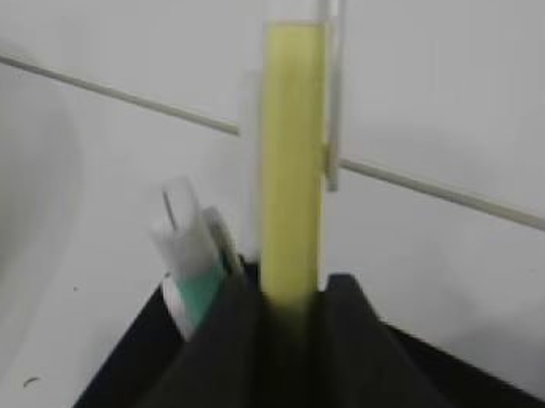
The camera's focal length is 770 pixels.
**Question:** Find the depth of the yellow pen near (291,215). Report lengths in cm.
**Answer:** I'd say 10.4 centimeters.

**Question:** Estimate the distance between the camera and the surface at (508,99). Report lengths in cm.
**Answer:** 27.8 centimeters or so.

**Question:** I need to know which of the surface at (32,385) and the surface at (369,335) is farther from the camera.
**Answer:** The surface at (32,385) is the more distant one.

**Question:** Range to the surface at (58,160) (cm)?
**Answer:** Somewhere near 29.4 centimeters.

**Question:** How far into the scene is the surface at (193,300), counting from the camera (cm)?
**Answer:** Somewhere near 12.3 centimeters.

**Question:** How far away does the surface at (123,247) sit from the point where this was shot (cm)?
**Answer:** 26.9 centimeters or so.

